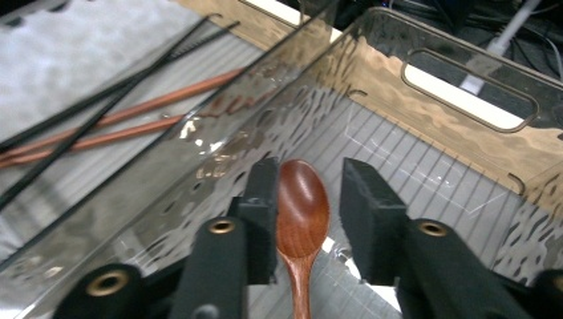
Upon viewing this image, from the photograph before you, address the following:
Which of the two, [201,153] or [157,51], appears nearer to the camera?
[201,153]

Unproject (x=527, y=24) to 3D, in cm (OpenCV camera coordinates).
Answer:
(108.3, -59.3, 126.2)

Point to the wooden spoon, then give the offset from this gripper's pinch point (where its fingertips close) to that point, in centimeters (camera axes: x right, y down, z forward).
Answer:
[303, 213], offset (0.5, 2.6, 6.4)

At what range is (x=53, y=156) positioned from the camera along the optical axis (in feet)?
0.67

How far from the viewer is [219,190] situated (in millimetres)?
166

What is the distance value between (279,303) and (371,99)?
0.17m

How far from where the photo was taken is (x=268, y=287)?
172mm

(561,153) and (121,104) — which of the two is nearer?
(561,153)

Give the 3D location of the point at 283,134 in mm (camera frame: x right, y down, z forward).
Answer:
(1, -16, 192)

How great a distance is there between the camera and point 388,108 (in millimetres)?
235

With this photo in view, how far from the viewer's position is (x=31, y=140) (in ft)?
0.73

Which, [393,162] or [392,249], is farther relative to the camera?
[393,162]

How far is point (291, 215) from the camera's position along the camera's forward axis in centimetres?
17.6

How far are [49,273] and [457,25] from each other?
4.676ft

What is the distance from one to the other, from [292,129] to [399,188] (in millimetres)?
86

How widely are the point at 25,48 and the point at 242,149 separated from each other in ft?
0.59

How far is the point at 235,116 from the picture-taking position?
172 millimetres

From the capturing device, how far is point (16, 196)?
0.629ft
